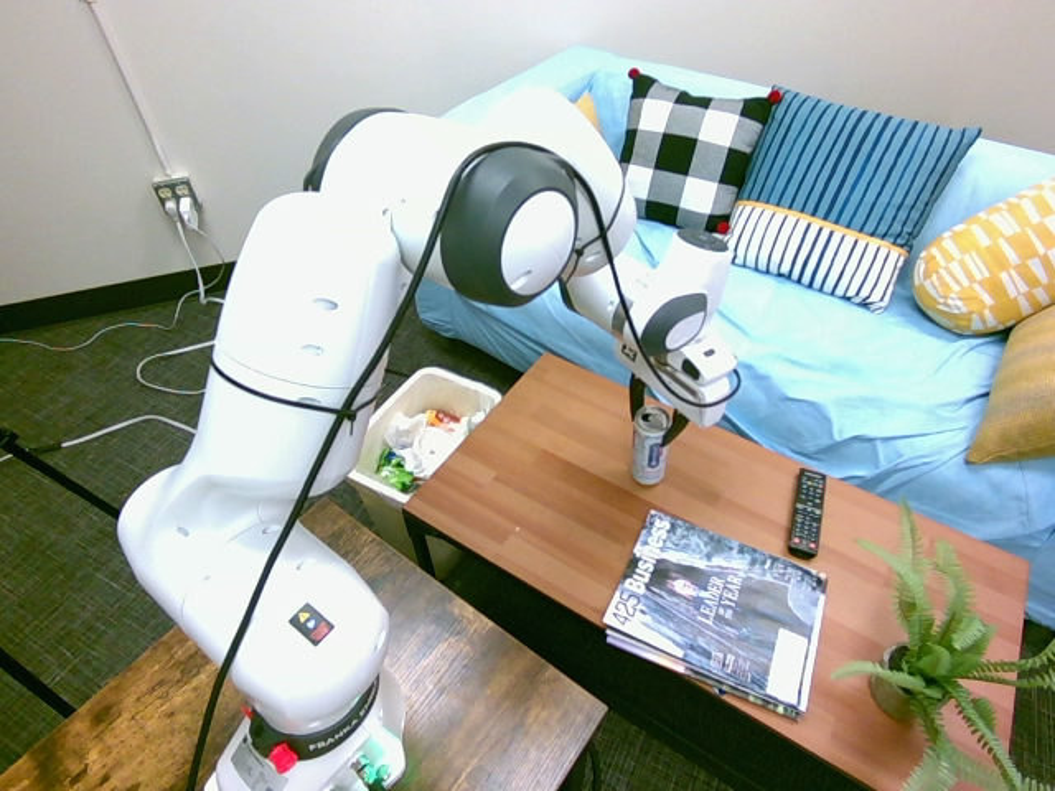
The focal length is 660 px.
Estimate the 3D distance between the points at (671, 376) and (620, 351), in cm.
10.7
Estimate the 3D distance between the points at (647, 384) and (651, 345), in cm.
24.5
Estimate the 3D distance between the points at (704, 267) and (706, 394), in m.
0.176
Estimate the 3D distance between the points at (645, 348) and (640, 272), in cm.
9.3
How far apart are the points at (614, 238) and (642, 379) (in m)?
0.449
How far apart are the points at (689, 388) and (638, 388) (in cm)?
12.0
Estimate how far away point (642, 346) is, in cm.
78.9
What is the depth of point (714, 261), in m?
0.792
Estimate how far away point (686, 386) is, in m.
0.915
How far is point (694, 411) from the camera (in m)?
0.914
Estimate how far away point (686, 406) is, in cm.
92.5
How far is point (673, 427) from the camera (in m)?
0.979
